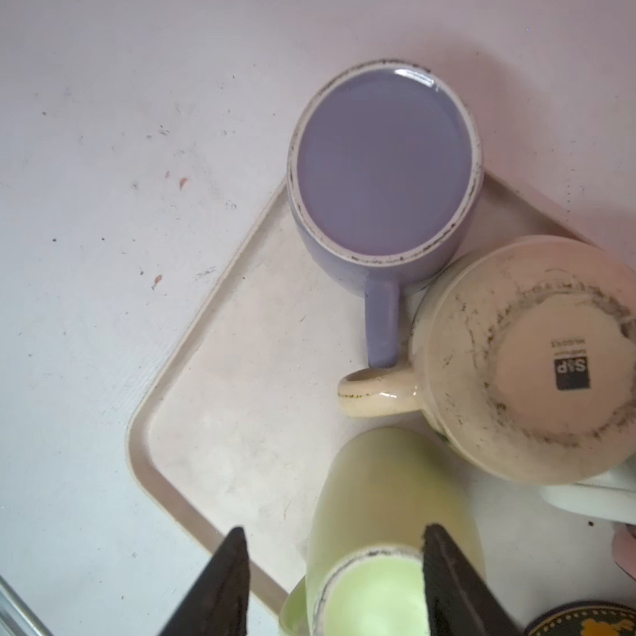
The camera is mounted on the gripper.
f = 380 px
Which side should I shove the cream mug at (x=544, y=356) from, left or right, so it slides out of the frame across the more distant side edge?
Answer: right
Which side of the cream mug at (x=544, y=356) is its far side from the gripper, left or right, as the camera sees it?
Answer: right
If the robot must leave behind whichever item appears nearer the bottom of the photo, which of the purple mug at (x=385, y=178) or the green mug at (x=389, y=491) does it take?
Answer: the purple mug
